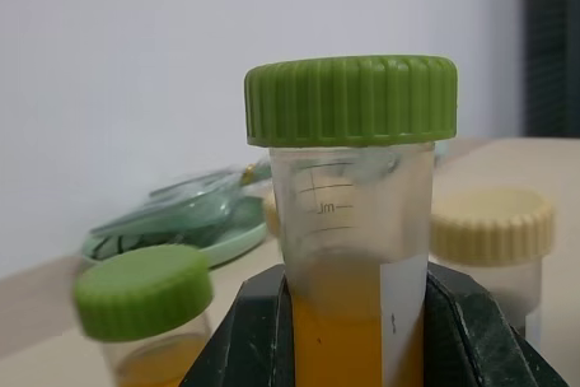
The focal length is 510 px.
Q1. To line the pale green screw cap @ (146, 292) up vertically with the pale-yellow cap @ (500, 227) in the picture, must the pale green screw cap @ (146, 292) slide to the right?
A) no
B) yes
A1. B

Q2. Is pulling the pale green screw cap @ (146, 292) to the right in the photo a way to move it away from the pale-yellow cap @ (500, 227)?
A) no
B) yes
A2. A

